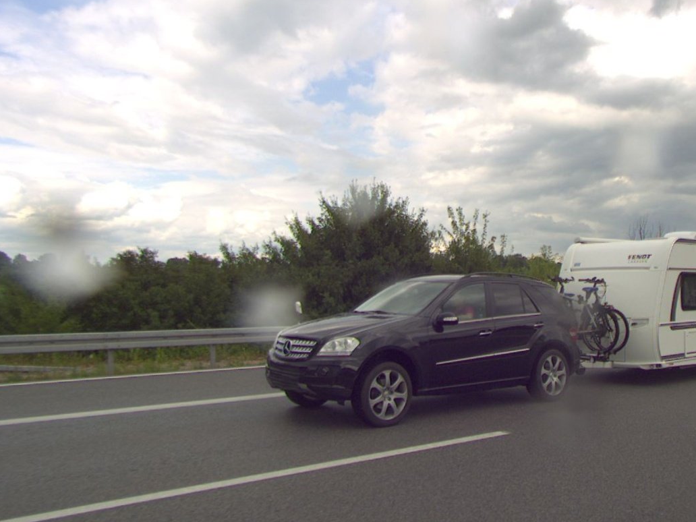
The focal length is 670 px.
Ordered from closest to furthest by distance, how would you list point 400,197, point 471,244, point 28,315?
point 28,315 < point 400,197 < point 471,244

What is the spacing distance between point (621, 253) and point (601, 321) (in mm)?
1576

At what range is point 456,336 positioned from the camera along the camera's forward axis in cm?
810

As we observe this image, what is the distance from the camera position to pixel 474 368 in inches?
326

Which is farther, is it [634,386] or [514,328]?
[634,386]

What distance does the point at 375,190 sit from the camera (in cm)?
2408

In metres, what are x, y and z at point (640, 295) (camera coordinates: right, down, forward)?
(4.99, 0.56, 10.91)

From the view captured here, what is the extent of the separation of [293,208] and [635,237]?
1393 centimetres

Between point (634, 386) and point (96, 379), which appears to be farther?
point (96, 379)

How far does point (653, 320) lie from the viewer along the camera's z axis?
10615 mm

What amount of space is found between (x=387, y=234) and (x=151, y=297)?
823 centimetres

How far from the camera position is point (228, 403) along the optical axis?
913 centimetres

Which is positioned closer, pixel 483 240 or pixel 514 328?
pixel 514 328

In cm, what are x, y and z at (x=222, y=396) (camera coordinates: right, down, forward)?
(-173, 183, 960)

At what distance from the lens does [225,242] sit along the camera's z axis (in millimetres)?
24184

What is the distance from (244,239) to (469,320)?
62.2ft

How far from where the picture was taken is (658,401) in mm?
8655

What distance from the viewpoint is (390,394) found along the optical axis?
759 cm

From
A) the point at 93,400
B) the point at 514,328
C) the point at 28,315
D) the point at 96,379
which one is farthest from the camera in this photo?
the point at 28,315

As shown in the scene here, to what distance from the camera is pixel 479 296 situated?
9034 mm

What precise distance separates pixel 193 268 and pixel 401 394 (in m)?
13.5

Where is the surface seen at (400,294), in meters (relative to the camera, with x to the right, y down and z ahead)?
(0.79, 0.47, 9.68)

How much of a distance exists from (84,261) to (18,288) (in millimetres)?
2205
